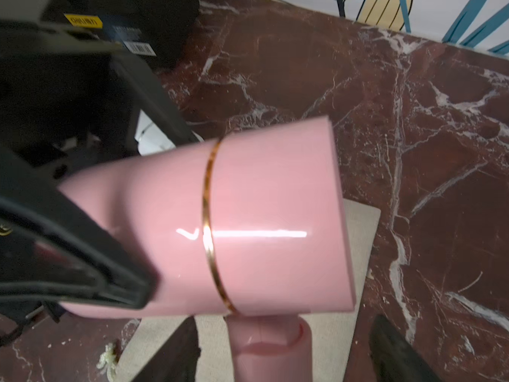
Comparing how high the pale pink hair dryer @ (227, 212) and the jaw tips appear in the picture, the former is higher.
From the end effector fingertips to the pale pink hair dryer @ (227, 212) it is 5.1 centimeters.
